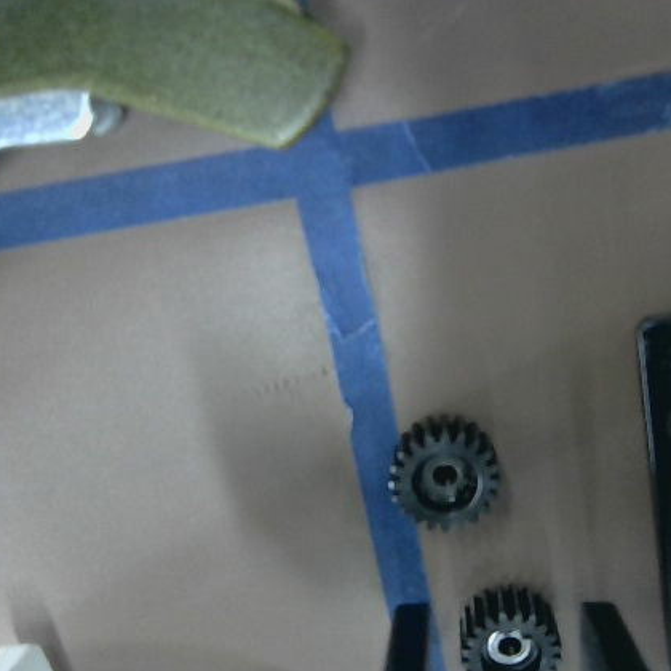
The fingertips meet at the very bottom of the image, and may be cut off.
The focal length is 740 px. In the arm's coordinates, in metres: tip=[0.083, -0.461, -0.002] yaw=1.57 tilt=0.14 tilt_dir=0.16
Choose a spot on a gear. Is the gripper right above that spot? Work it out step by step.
Gear: at (444, 472)
Spot straight below the gripper: (503, 646)
Gap right in the image ≈ -0.012 m
Gap up in the image ≈ 0.042 m
Image right, in the arm's axes = (cos(yaw), sin(yaw)) = (cos(1.57), sin(1.57)) = (0.001, 1.000)
Image up, in the arm's axes = (-sin(yaw), cos(yaw)) = (-1.000, 0.001)
Move = gap right · image right + gap up · image up = -0.012 · (0.001, 1.000) + 0.042 · (-1.000, 0.001) = (-0.042, -0.012) m
New position = tip + move = (0.083, -0.461) + (-0.042, -0.012) = (0.041, -0.473) m
Length of the move = √((-0.042)² + (-0.012)²) = 0.044 m
Lined up (within 0.02 m)? 0.044 ≥ 0.02, so no
